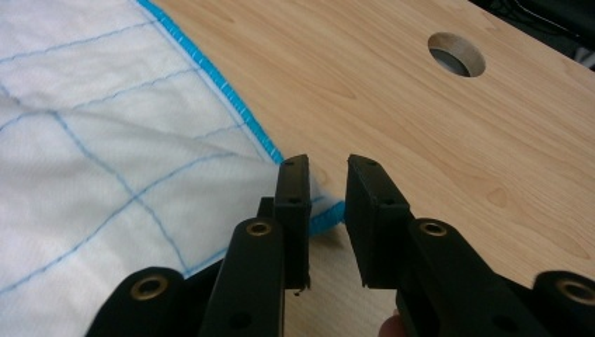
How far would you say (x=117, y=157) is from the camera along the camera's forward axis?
145mm

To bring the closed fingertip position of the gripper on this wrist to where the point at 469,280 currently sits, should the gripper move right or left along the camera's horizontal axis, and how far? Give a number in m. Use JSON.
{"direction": "right", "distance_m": 0.023}

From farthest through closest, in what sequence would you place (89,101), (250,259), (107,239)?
(89,101) → (107,239) → (250,259)

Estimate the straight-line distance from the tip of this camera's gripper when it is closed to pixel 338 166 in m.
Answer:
0.059

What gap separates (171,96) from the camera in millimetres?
168

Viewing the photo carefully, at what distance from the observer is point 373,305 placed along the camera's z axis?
0.450 ft

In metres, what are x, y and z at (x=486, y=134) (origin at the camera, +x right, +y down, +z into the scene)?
(0.128, -0.023, 0.205)

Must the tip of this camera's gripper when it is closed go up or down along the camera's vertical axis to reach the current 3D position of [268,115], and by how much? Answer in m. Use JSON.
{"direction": "up", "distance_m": 0.037}

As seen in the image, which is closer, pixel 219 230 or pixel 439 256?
pixel 439 256

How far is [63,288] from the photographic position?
0.383 feet

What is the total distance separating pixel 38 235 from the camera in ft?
0.405

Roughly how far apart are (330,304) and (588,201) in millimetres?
186

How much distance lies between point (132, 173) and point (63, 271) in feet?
0.156

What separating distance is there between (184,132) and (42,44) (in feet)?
0.315

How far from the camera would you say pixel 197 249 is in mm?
133

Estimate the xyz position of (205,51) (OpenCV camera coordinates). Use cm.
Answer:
(-5.7, -7.3, 18.9)

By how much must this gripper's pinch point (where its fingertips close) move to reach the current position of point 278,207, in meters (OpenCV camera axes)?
(-0.013, 0.003, -0.037)

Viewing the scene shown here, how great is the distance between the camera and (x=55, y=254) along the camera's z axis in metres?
0.122

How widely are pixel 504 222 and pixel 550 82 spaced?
0.157 m

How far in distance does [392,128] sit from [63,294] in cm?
18.2

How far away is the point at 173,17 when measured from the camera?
197 mm

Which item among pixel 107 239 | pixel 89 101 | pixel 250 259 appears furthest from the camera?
pixel 89 101

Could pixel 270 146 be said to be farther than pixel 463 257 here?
Yes

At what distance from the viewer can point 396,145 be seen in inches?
7.26

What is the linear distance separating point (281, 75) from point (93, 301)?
5.92 inches

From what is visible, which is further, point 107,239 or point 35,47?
point 35,47

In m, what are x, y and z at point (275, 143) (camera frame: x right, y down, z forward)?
(-0.012, -0.013, 0.167)
